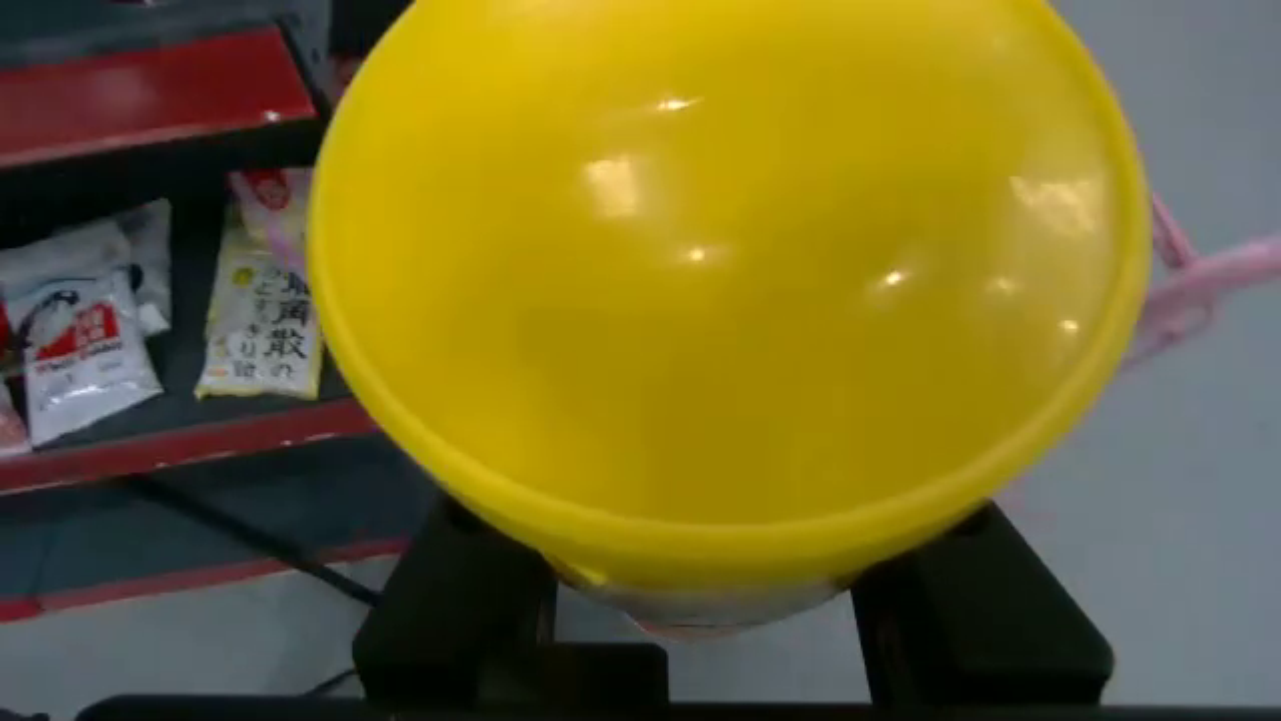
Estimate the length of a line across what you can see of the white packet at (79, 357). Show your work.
Physical size ≈ 16.2 cm
Opposite edges: (56, 280), (98, 420)
Size in pixels = sqrt((98 - 56)^2 + (420 - 280)^2) = 146 px
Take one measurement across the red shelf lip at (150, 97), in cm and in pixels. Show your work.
Physical size ≈ 4.2 cm
Opposite edges: (143, 51), (158, 140)
Size in pixels = sqrt((158 - 143)^2 + (140 - 51)^2) = 90 px
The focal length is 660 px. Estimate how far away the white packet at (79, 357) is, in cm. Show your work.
Depth = focal length * physical size / size in pixels = 660 * 16.2 / 146 = 73.2 cm
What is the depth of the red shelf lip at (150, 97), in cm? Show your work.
Depth = focal length * physical size / size in pixels = 660 * 4.2 / 90 = 30.8 cm
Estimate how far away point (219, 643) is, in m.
1.034
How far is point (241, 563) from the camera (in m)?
1.044
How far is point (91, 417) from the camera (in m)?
0.690
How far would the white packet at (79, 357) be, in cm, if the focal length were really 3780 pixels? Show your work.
Depth = focal length * physical size / size in pixels = 3780 * 16.2 / 146 = 419.4 cm
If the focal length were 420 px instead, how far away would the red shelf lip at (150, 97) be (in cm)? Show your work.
Depth = focal length * physical size / size in pixels = 420 * 4.2 / 90 = 19.6 cm
